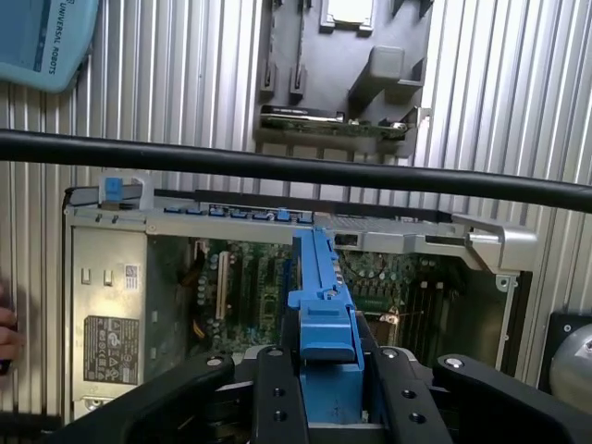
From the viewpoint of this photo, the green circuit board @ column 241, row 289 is 47.2 centimeters away.
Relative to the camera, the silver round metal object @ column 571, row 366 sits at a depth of 48.5 centimeters.
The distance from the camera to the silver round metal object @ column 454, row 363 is 10.3 centimeters.
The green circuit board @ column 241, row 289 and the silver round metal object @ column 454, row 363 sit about 38.9 centimeters from each other.
